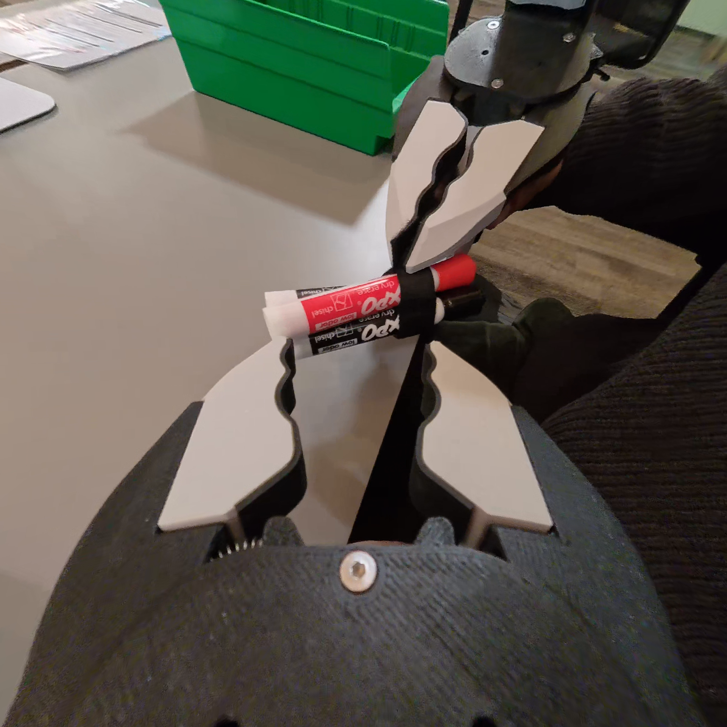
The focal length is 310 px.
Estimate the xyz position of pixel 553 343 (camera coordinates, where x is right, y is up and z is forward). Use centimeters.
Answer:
(18.9, 2.0, 30.3)

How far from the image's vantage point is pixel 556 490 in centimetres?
6.7

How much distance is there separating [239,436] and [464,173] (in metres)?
0.156

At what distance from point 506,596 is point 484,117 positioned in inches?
8.52

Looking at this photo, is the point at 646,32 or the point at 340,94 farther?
the point at 646,32

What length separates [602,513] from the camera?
0.063 m

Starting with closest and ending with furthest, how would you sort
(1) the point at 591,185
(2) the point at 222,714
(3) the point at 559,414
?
(2) the point at 222,714 → (3) the point at 559,414 → (1) the point at 591,185

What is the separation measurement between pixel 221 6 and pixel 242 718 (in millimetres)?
509

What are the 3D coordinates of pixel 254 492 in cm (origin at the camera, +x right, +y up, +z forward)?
(-2.4, -2.8, 6.6)

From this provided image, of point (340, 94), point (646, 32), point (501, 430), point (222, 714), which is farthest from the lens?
point (646, 32)

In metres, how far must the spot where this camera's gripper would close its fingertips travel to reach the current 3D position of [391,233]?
0.061

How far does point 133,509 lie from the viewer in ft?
0.206

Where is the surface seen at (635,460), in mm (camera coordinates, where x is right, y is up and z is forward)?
(151, -54, 169)

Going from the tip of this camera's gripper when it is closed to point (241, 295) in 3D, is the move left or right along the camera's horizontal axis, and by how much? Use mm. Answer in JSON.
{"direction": "left", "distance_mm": 97}

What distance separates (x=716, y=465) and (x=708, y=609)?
0.214ft

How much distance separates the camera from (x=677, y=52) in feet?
10.168

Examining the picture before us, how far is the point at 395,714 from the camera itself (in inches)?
1.46

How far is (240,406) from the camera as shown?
0.292 ft

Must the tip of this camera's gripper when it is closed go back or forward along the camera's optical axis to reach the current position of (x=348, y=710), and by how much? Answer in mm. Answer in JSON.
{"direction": "back", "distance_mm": 107}

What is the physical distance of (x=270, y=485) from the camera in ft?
0.222

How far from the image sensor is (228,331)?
22.7cm

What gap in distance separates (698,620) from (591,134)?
0.979 ft

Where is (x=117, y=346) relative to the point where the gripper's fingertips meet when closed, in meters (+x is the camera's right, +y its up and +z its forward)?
(-0.168, 0.003, 0.065)

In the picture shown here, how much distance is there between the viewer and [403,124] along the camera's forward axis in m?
0.165

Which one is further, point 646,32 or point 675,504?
point 646,32

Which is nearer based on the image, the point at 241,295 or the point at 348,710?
the point at 348,710

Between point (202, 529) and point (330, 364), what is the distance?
0.167 metres
